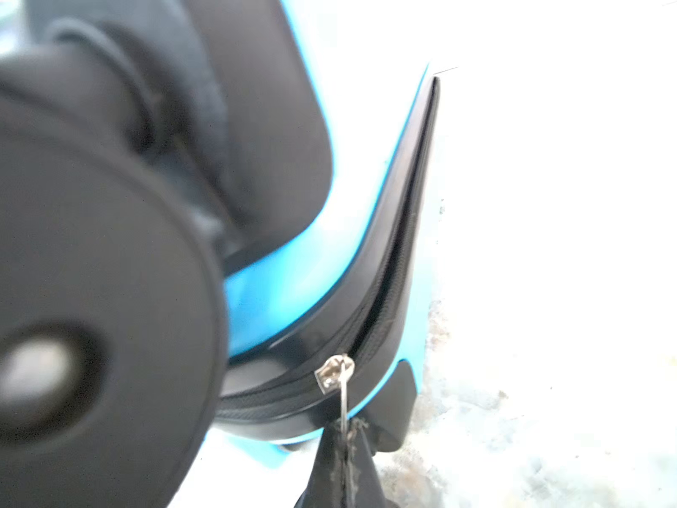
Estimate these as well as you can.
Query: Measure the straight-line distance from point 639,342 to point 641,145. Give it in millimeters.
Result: The distance is about 208 millimetres.
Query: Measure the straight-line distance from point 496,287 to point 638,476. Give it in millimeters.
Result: The distance is about 122 millimetres.
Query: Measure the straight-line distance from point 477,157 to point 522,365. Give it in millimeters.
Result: The distance is about 262 millimetres.
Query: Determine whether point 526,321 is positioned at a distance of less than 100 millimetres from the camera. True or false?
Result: False.
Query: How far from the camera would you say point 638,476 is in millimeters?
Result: Maybe 129 millimetres.
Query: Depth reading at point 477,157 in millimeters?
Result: It's about 365 millimetres away.
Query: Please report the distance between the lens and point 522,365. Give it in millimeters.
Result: It's about 181 millimetres away.
